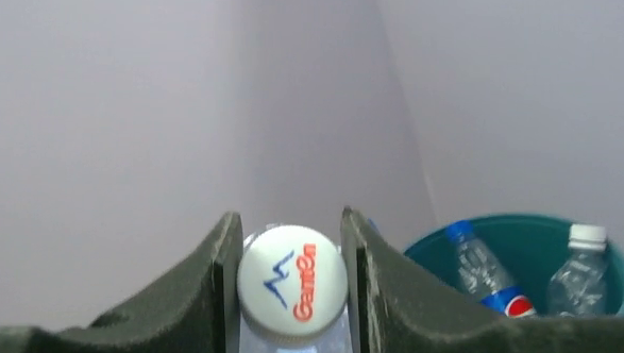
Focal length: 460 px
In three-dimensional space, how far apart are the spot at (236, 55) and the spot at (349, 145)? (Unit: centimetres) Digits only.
25.2

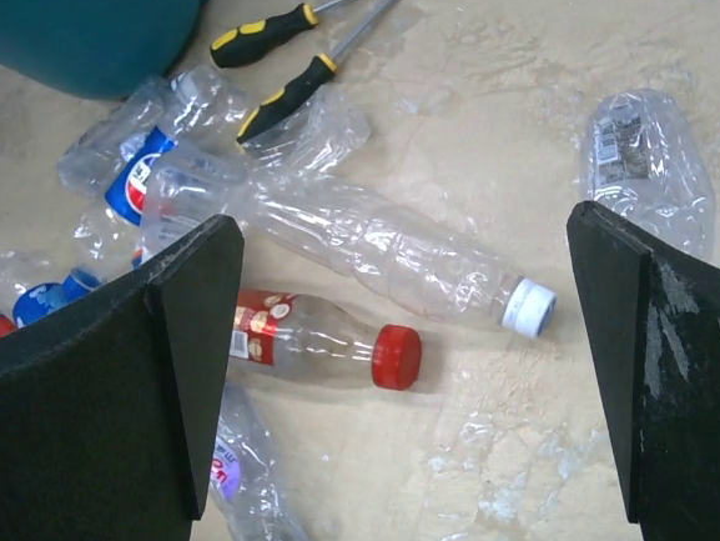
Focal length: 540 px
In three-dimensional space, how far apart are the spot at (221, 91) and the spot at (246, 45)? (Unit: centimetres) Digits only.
4.3

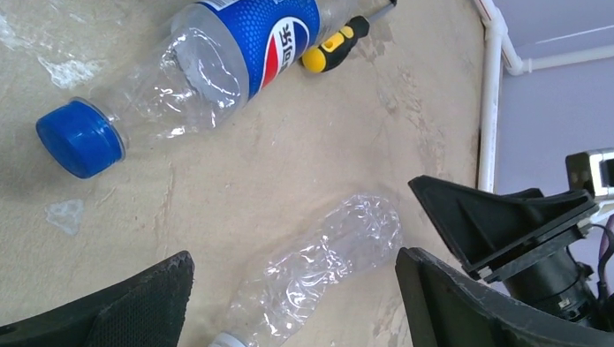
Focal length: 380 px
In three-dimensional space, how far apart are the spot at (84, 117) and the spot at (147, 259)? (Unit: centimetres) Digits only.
9.5

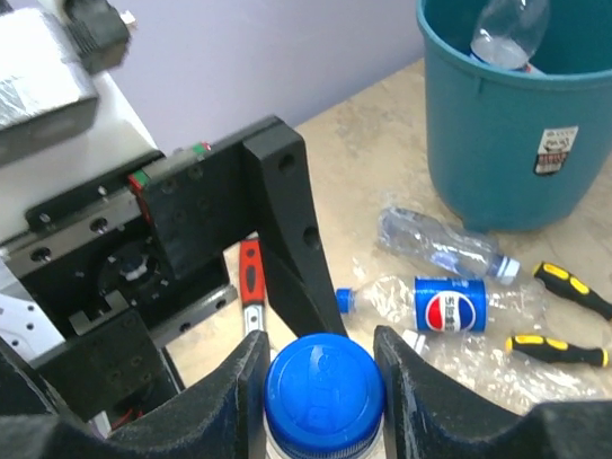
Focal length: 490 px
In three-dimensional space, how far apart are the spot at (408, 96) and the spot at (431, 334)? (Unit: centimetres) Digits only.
43.7

